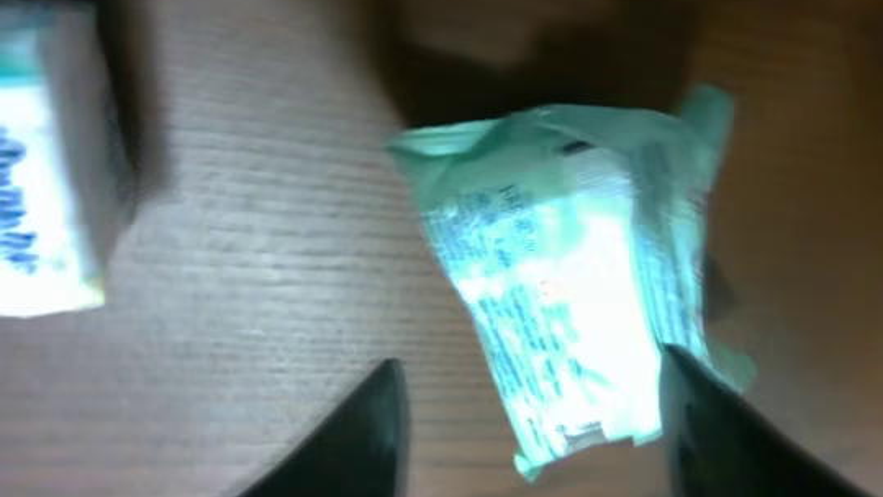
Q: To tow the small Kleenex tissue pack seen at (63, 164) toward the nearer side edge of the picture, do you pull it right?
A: no
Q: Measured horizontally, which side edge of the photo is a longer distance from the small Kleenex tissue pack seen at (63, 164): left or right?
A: right
